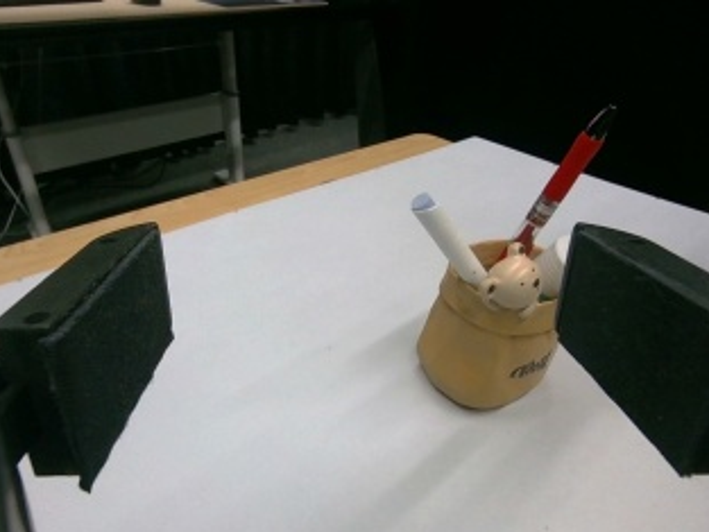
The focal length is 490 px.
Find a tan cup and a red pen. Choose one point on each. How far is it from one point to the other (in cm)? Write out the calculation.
Tan cup: at (485, 352), depth ≈ 27.2 cm
Red pen: at (587, 146), depth ≈ 24.2 cm
Gap across the image ≈ 11.4 cm
Depth gap = 27.2 - 24.2 = 3.0 cm
Straight-line distance = sqrt(gap across the image^2 + depth gap^2) = sqrt(11.4^2 + 3.0^2) = 11.8 cm
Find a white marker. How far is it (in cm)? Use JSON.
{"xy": [433, 218], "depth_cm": 24.3}
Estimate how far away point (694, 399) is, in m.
0.072
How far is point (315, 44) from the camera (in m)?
2.427
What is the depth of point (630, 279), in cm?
8.5
